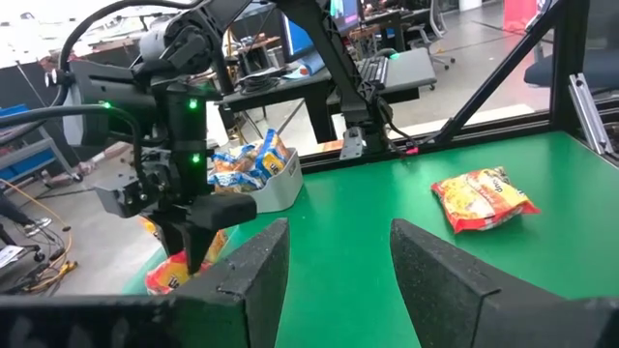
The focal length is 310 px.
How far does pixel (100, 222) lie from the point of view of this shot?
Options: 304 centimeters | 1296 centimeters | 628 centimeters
304 centimeters

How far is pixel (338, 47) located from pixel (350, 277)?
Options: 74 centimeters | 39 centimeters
39 centimeters

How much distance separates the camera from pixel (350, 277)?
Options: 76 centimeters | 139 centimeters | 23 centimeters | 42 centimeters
42 centimeters

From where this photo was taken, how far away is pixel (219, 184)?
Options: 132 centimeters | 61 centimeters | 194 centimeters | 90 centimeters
61 centimeters

